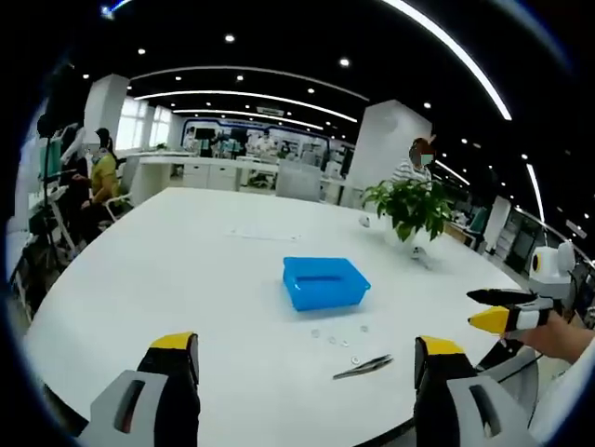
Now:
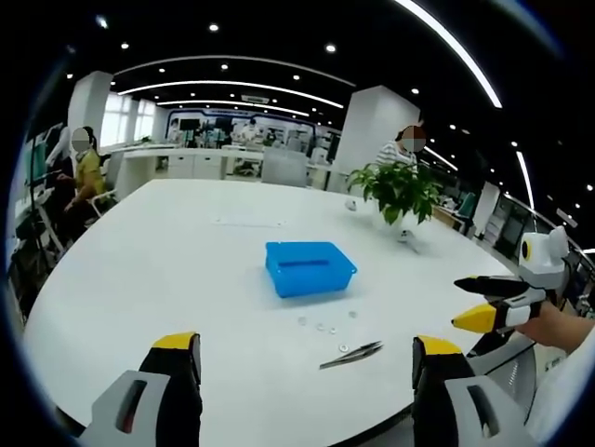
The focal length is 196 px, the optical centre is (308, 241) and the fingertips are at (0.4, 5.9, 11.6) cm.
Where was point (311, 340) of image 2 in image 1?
[324, 352]
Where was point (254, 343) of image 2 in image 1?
[269, 353]
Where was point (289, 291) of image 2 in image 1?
[305, 304]
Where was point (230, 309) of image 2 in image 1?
[245, 320]
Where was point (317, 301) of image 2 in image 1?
[331, 315]
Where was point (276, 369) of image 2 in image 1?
[290, 379]
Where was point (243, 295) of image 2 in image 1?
[259, 307]
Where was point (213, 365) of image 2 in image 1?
[224, 373]
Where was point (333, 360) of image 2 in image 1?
[345, 371]
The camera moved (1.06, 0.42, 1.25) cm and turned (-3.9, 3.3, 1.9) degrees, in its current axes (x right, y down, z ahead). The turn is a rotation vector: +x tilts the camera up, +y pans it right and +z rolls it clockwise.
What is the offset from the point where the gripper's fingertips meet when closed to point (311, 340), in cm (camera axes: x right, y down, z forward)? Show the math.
In image 1: (324, 352)
Lens distortion: too large to triangulate
Estimated depth ≈ 28.3 cm
Right of the camera ≈ 0.5 cm
Down from the camera ≈ 15.7 cm
From the fingertips = (right, down, depth) − fingertips = (0.5, 15.7, 28.3) − (0.4, 5.9, 11.6) = (0.1, 9.8, 16.7) cm
Between the fingers? no
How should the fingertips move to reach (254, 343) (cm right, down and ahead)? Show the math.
In image 1: (269, 353)
Lens distortion: too large to triangulate
Estimated depth ≈ 25.4 cm
Right of the camera ≈ -8.0 cm
Down from the camera ≈ 15.0 cm
From the fingertips = (right, down, depth) − fingertips = (-8.0, 15.0, 25.4) − (0.4, 5.9, 11.6) = (-8.4, 9.1, 13.8) cm
Between the fingers? no
